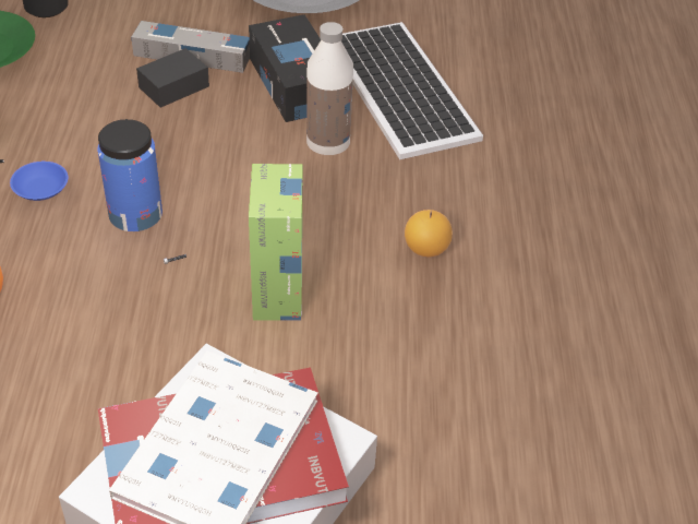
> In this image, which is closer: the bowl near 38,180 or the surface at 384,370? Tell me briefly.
The surface at 384,370 sits closer.
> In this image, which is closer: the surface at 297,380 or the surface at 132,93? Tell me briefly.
The surface at 297,380 sits closer.
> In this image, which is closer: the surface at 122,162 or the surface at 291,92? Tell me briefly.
The surface at 122,162 sits closer.
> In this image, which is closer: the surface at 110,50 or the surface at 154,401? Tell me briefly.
The surface at 154,401 sits closer.
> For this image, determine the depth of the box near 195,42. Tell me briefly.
Roughly 1.70 m.
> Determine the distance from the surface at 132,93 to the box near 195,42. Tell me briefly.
Roughly 0.13 m.
